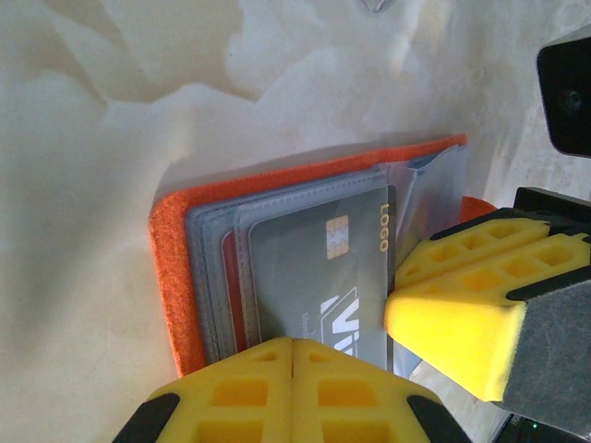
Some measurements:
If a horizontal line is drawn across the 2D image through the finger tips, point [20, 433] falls below it.
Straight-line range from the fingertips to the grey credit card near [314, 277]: 2.1 centimetres.
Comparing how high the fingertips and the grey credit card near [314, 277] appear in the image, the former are lower.
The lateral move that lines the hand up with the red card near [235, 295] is 1.3 centimetres left.
